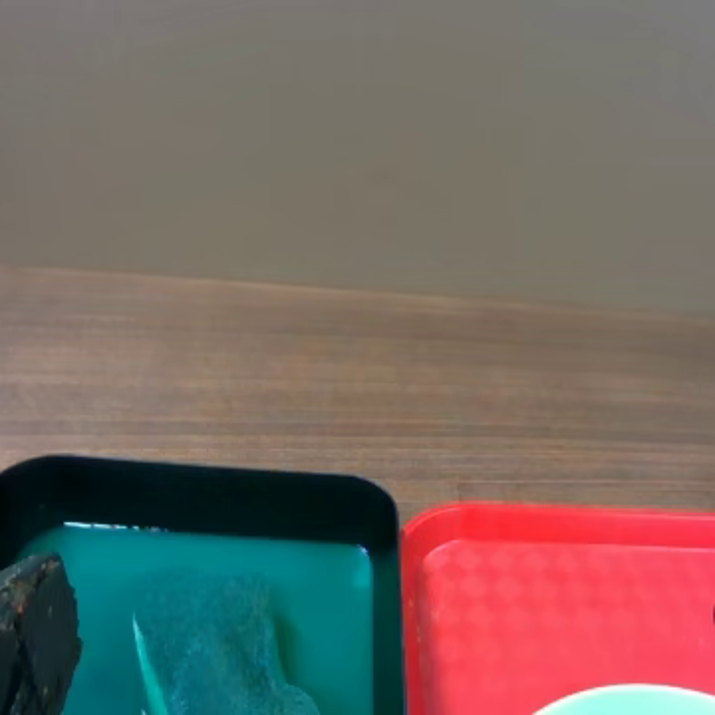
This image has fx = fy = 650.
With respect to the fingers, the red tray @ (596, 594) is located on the right.
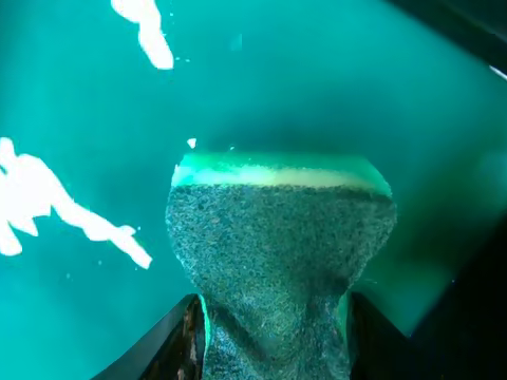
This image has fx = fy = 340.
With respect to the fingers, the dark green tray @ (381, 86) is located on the right.
